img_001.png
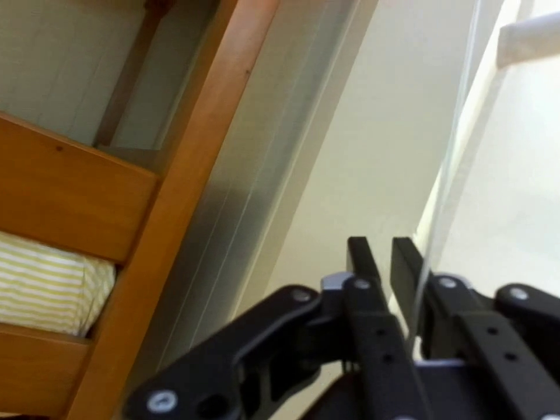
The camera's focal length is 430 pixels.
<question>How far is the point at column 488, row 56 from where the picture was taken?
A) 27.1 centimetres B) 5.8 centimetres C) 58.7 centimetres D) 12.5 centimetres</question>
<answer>A)</answer>
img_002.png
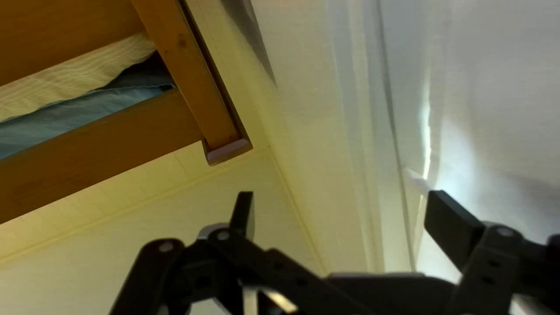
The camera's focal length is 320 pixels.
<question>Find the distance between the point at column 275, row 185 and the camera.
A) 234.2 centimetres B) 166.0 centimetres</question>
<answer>B)</answer>
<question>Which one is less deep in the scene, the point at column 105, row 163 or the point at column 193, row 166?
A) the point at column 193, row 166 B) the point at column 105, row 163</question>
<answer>B)</answer>
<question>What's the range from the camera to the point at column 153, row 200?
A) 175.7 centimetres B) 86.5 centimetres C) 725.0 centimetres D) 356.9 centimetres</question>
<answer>A)</answer>
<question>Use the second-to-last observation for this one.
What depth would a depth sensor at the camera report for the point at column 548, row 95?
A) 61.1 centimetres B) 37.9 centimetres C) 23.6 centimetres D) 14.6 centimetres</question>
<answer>C)</answer>
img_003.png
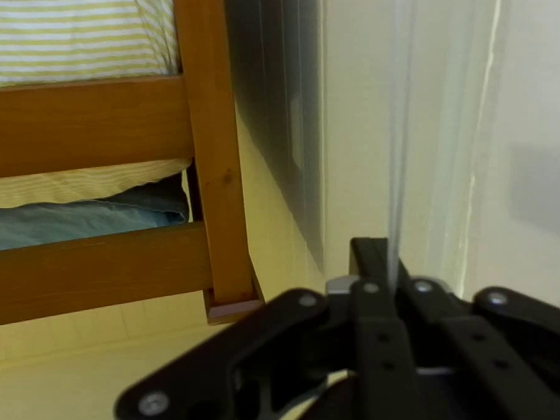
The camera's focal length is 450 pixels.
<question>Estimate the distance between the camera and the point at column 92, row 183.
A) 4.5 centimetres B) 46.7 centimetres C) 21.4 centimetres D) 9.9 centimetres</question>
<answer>B)</answer>
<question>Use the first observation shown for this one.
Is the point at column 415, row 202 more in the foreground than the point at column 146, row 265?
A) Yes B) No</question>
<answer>A)</answer>
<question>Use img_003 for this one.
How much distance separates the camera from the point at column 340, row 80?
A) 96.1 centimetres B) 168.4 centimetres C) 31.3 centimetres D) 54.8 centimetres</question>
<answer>C)</answer>
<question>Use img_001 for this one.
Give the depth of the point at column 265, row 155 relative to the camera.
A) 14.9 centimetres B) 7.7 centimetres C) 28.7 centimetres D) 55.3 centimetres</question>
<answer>D)</answer>
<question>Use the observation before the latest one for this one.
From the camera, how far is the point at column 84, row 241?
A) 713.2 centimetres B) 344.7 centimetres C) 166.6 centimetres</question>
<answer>C)</answer>
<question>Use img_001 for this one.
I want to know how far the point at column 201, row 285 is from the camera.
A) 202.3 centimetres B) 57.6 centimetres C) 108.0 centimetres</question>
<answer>B)</answer>
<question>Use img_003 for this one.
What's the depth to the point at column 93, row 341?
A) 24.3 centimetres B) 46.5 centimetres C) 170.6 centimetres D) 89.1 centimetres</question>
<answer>C)</answer>
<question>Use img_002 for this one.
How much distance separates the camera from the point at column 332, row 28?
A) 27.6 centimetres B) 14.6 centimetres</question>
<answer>B)</answer>
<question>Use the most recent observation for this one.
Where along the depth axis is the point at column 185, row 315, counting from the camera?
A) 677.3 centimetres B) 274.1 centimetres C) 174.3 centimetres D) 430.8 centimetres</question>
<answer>C)</answer>
